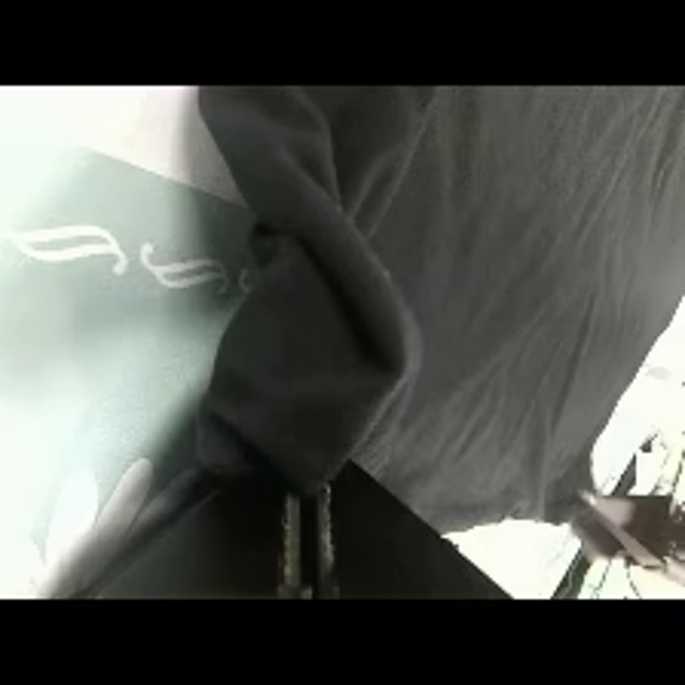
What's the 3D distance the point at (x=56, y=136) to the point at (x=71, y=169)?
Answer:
0.8 centimetres.
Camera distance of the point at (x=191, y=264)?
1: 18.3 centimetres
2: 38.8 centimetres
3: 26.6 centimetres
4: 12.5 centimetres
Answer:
1
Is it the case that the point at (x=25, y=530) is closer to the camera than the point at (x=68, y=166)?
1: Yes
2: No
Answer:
2
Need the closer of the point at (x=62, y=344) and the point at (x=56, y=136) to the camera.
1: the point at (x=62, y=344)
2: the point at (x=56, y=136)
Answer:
2
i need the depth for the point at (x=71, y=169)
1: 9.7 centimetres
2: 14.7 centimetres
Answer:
2
